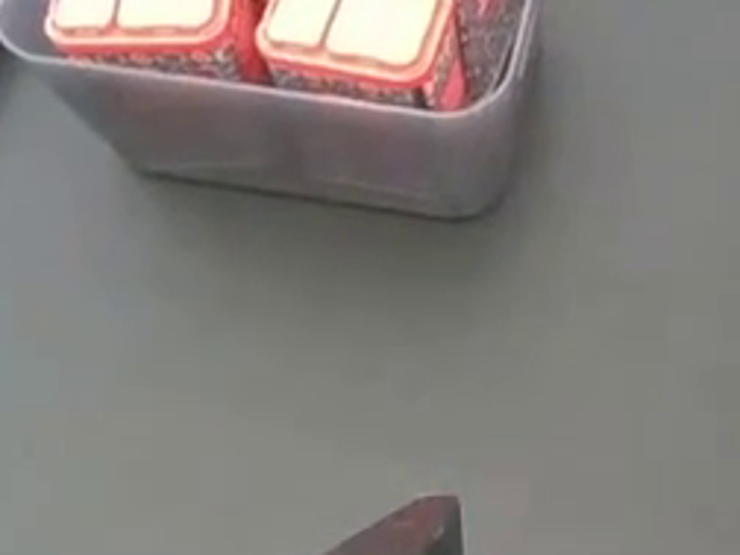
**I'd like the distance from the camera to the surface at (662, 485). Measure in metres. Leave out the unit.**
0.347

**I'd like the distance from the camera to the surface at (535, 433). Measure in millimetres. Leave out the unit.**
368

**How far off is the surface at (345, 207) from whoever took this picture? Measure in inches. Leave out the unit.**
17.1

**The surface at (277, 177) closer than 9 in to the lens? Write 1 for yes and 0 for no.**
0

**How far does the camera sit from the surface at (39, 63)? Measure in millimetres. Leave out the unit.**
391

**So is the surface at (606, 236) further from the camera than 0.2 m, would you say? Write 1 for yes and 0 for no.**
1

